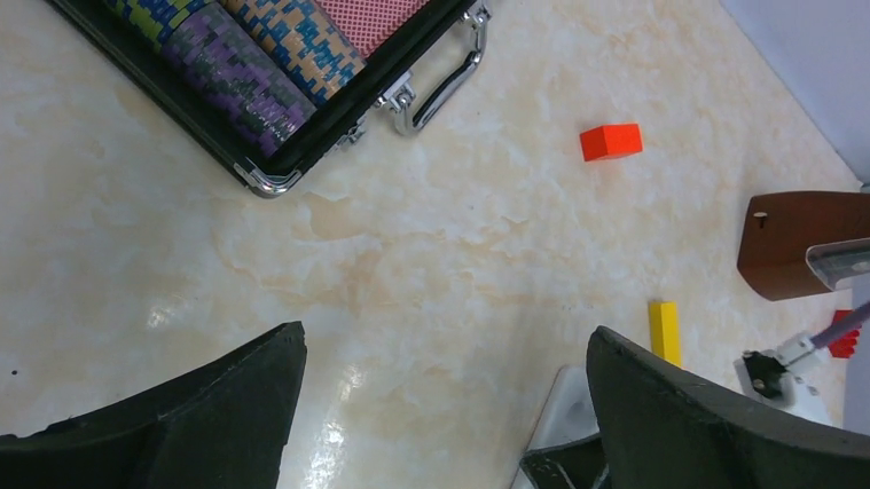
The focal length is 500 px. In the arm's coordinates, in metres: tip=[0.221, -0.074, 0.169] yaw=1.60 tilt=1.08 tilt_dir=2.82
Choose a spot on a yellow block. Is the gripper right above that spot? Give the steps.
Yellow block: pixel (664, 315)
Going straight down, the gripper lands at: (289, 334)
Offset right in the picture ≈ 0.342 m
Offset up in the picture ≈ 0.017 m
Picture right, in the arm's axes = (cos(yaw), sin(yaw)) = (cos(1.60), sin(1.60)) = (-0.029, 1.000)
Picture up, in the arm's axes = (-sin(yaw), cos(yaw)) = (-1.000, -0.029)
Move = offset right × picture right + offset up × picture up = 0.342 × (-0.029, 1.000) + 0.017 × (-1.000, -0.029) = (-0.027, 0.342) m
Goal = tip + move = (0.221, -0.074) + (-0.027, 0.342) = (0.194, 0.268) m
Distance to move = √((-0.027)² + 0.342²) = 0.343 m
Lined up (within 0.02 m)? 0.343 ≥ 0.02, so no
